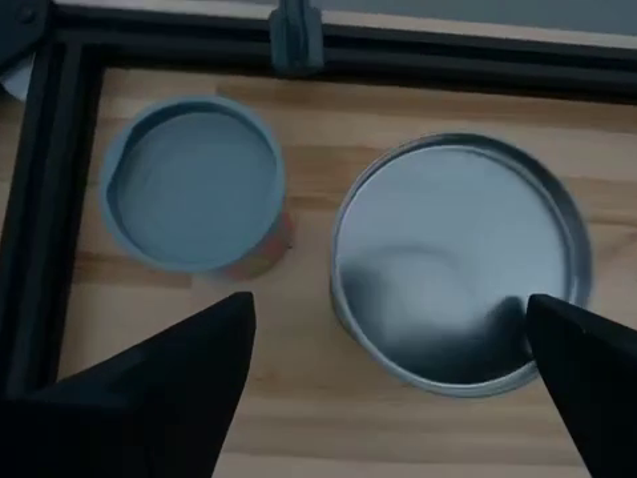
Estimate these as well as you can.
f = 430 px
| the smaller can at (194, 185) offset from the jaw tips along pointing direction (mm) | 58 |
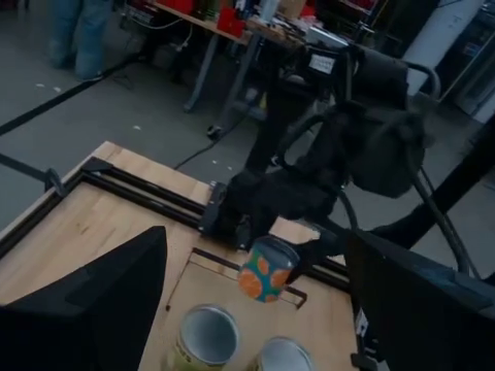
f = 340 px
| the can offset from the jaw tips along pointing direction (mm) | 252 |
